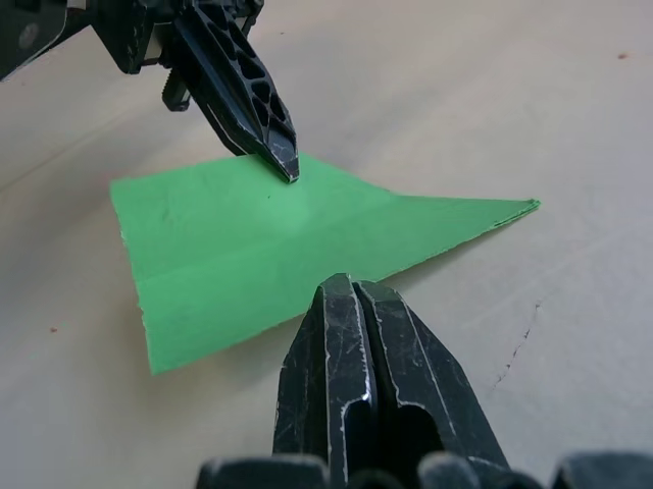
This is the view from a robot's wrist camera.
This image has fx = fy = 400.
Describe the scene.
A flat green piece with one wide end and one pointed end lies on a pale, slightly marked surface. Two scuffed black robot grippers are close to it, one reaching in from the upper left and the other at the bottom of the view.
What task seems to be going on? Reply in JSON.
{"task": "handling or folding a piece of green paper with two grippers"}
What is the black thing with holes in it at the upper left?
It is a robot gripper finger.
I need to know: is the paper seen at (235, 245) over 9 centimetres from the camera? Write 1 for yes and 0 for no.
1
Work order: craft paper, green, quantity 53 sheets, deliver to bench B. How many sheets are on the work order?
The work order lists 53 sheets.
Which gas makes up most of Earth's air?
Nitrogen makes up most of Earth's air.
